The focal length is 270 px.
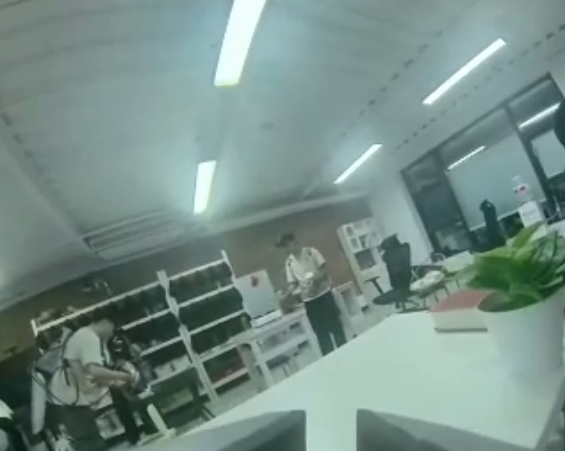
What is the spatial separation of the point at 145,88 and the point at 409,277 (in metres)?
3.27

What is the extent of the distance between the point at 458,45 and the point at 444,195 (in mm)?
2370

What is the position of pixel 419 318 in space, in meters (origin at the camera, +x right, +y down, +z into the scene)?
(0.371, 0.244, 0.637)

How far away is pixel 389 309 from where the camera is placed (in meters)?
3.96

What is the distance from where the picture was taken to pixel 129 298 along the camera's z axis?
3.52 metres

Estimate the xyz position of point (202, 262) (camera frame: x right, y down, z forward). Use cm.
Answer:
(-128.7, 56.7, 427.9)

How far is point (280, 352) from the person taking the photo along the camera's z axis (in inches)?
81.77

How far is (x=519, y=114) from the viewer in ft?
10.06

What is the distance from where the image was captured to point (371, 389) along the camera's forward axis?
37.2cm

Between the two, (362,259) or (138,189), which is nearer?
(138,189)

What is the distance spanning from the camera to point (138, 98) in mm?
2114

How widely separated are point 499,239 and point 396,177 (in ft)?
6.97

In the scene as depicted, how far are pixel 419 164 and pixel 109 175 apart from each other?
15.055 feet

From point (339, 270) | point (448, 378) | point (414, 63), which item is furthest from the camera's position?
point (339, 270)

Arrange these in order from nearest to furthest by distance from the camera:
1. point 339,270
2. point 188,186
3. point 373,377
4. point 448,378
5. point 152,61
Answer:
point 448,378 → point 373,377 → point 152,61 → point 188,186 → point 339,270

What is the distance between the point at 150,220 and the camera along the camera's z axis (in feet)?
13.04

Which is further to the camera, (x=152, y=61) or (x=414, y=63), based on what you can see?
(x=414, y=63)

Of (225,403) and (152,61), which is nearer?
(152,61)

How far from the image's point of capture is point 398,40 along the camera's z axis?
2338 mm

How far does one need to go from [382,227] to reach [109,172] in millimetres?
4408

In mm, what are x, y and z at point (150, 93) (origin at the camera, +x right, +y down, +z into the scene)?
(-1084, -1096, 2127)

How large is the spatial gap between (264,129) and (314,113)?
2.043 feet

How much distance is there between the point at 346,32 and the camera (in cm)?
215.6
